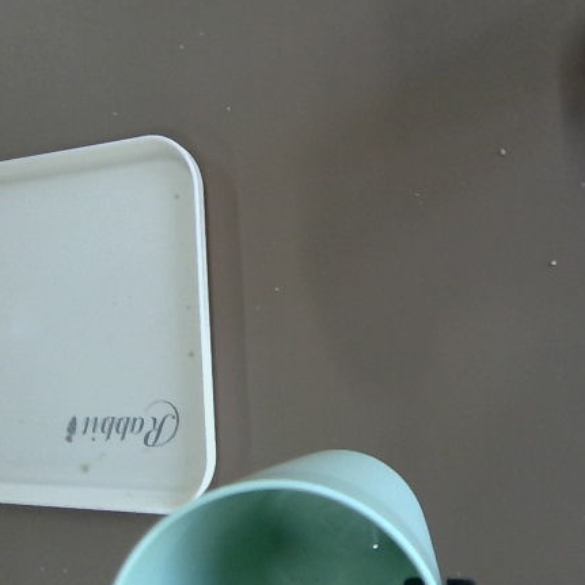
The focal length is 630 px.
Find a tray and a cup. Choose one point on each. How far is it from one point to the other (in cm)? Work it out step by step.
Tray: pixel (80, 354), depth ≈ 39.9 cm
Cup: pixel (253, 551), depth ≈ 21.0 cm
Offset in the image plane ≈ 15.5 cm
Depth offset = 39.9 - 21.0 = 18.9 cm
Distance = sqrt(offset in the image plane^2 + depth offset^2) = sqrt(15.5^2 + 18.9^2) = 24.4 cm
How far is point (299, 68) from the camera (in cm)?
35.6
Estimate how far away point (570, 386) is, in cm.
30.2
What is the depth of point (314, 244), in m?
0.349
